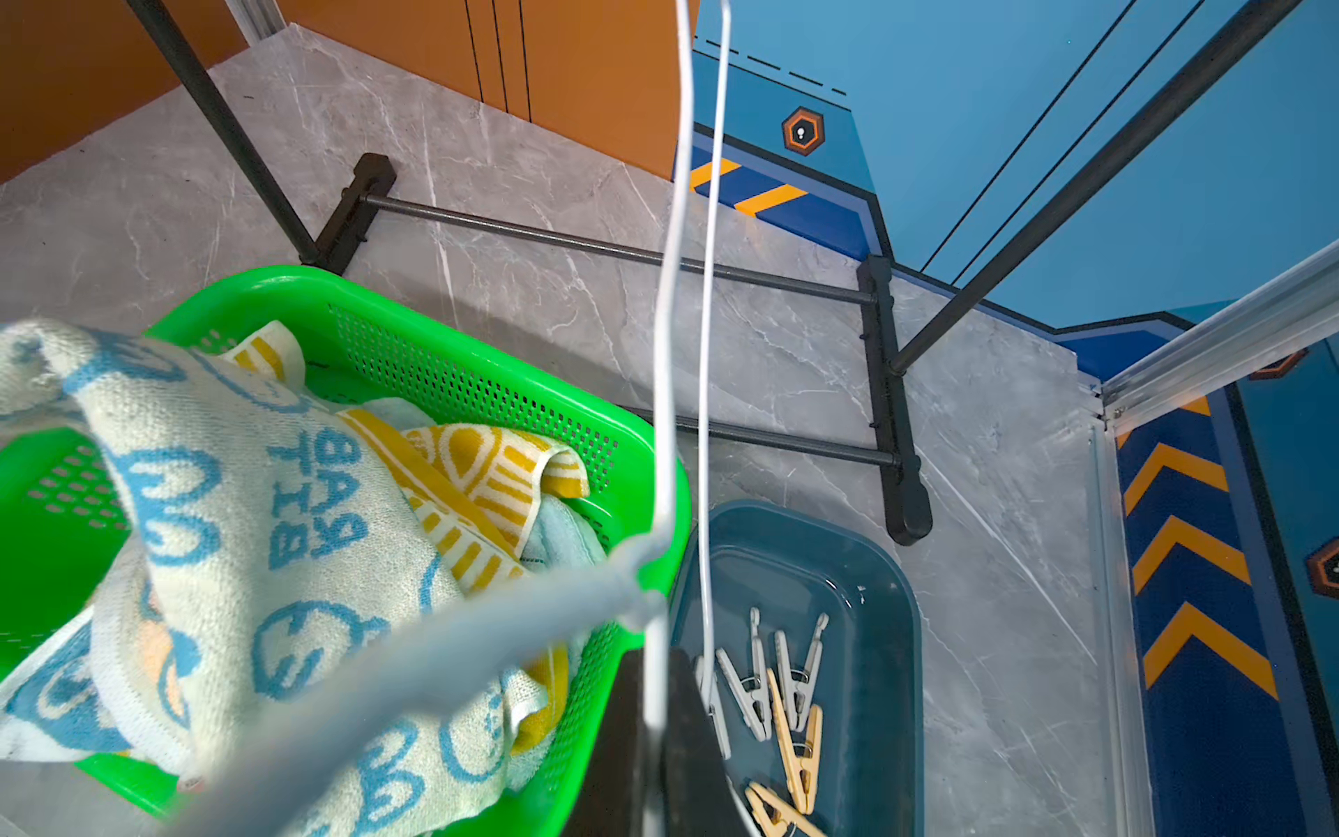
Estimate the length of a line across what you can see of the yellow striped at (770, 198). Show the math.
Physical size ~ 6.9 cm
Edge pixels: (741, 211), (797, 188)
Size in the image = sqrt((797 - 741)**2 + (211 - 188)**2) = 61 px
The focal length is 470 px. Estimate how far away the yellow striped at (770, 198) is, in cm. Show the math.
Depth = focal length * physical size / size in the image = 470 * 6.9 / 61 = 53.2 cm
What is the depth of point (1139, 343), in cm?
52.2
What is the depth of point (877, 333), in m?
0.50
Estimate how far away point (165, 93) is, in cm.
58.0
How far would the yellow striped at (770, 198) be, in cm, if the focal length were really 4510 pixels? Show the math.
Depth = focal length * physical size / size in the image = 4510 * 6.9 / 61 = 510.1 cm
